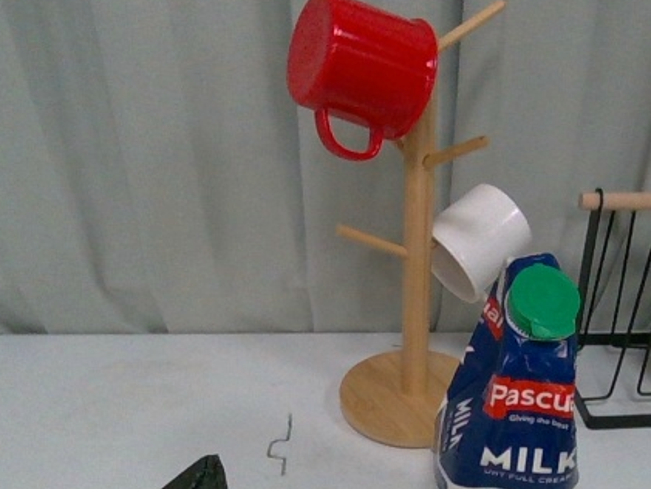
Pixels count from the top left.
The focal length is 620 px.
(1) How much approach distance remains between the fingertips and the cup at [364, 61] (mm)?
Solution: Roughly 297 mm.
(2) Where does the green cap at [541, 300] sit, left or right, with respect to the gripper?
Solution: Hmm, right.
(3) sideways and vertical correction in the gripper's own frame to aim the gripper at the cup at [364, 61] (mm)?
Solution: It's 34 mm to the left and 29 mm up.
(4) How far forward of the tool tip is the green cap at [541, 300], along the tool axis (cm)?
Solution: 15.3 cm forward.
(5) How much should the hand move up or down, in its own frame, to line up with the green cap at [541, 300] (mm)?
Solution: Shift 48 mm down.
